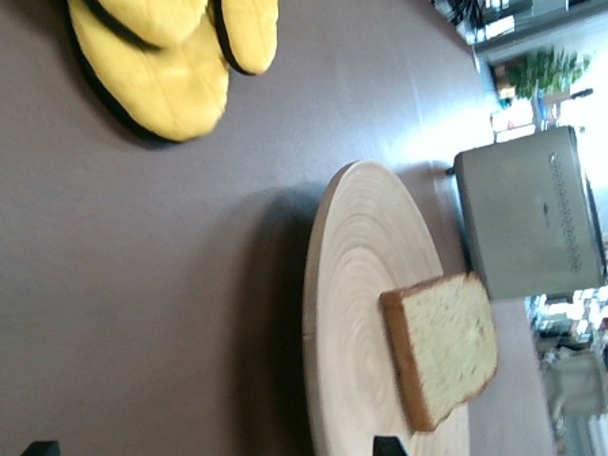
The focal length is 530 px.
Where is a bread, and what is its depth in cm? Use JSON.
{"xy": [440, 319], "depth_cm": 46.2}
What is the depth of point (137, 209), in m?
0.234
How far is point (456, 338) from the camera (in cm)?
48.3
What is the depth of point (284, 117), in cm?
37.4
